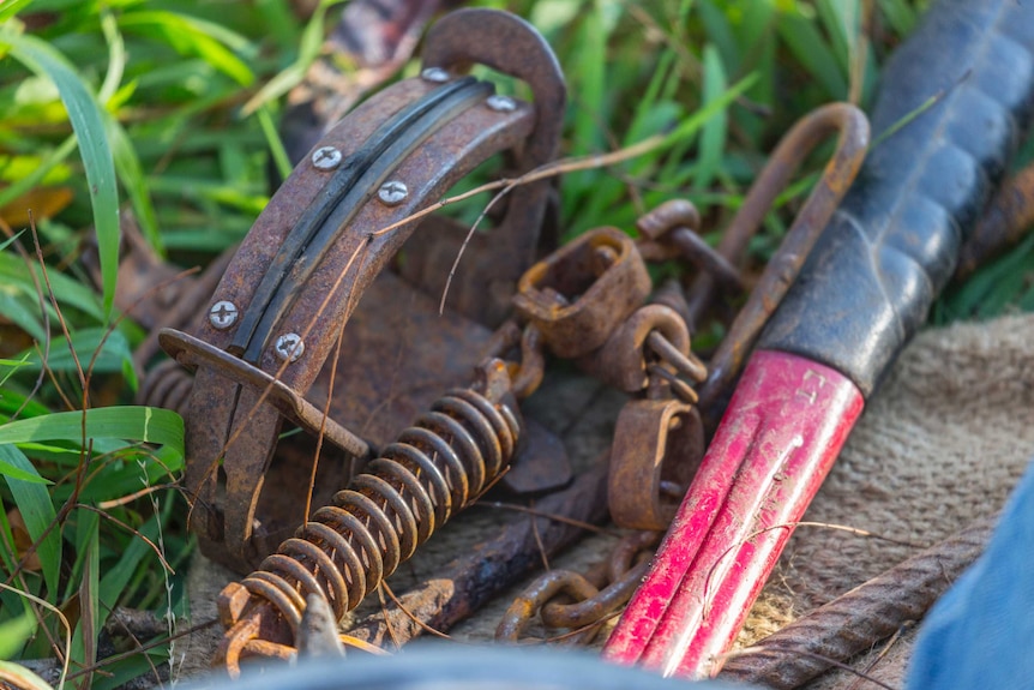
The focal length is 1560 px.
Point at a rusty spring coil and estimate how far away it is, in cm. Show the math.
Pixel: (390, 507)
Endpoints: (272, 605), (508, 408)
Size in the image = sqrt((508 - 272)^2 + (605 - 408)^2) = 307 px
True size ≈ 7.7 cm
Depth = focal length * true size / size in the image = 1560 * 7.7 / 307 = 39.1 cm
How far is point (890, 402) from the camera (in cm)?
48.0
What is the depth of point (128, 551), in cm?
43.7
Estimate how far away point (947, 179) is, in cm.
48.8
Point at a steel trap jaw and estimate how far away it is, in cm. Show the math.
Pixel: (337, 283)
Endpoints: (203, 547), (529, 29)
Size in the image = sqrt((529 - 203)^2 + (547 - 29)^2) = 612 px
True size ≈ 16.3 cm
Depth = focal length * true size / size in the image = 1560 * 16.3 / 612 = 41.5 cm
